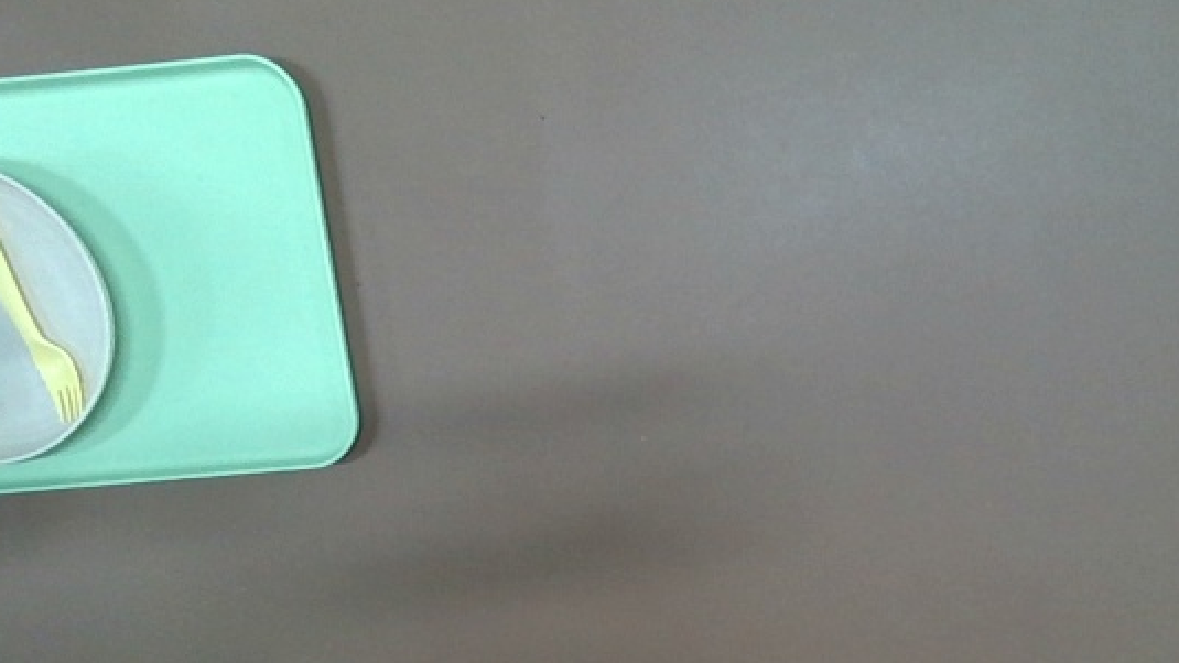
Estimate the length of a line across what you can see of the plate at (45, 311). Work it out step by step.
Physical size: about 16.0 cm
Opposite edges: (51, 208), (51, 448)
Size in pixels = 448 - 208 = 240 px
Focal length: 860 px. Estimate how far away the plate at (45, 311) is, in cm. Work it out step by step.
Distance = focal length * physical size / size in pixels = 860 * 16.0 / 240 = 57.3 cm
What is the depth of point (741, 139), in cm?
53.5
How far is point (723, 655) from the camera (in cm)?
60.8
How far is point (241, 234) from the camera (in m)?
0.555
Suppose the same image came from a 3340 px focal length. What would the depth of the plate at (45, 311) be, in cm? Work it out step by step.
Distance = focal length * physical size / size in pixels = 3340 * 16.0 / 240 = 222.7 cm
